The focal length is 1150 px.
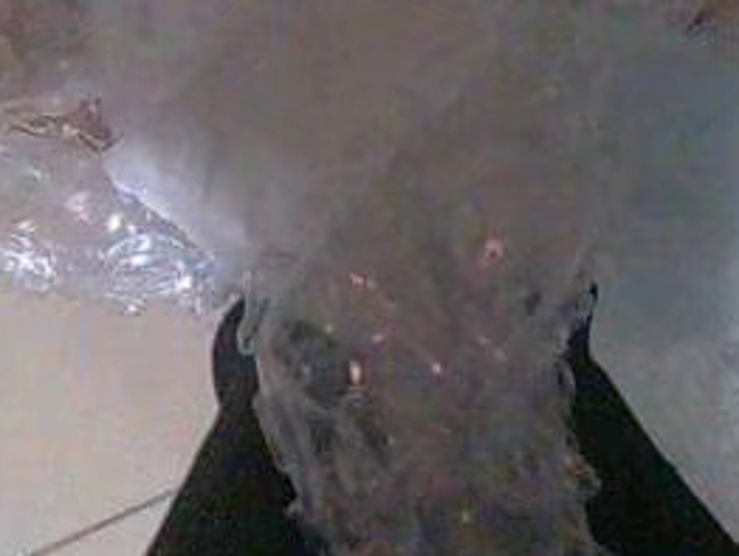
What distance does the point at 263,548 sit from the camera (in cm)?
6.3

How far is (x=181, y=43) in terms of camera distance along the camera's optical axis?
0.329ft

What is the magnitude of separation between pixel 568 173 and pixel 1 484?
0.651 meters

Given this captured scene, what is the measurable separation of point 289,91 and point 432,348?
29 millimetres

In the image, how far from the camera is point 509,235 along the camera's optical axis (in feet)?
0.223

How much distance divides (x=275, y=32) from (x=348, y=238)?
32mm

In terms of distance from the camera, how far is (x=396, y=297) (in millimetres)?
65

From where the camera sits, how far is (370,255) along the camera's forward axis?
6.6 centimetres

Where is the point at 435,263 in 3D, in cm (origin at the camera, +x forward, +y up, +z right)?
(6.6, 0.1, 0.4)

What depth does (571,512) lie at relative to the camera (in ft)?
0.207

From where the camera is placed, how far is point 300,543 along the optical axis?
6.3 centimetres

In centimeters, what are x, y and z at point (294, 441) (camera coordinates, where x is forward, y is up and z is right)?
(6.4, -0.9, -0.4)

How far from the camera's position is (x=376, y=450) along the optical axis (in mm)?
63

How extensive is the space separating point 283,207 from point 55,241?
53 millimetres

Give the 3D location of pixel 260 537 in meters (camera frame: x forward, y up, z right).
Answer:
(0.064, -0.014, -0.006)

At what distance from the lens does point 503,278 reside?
0.219ft
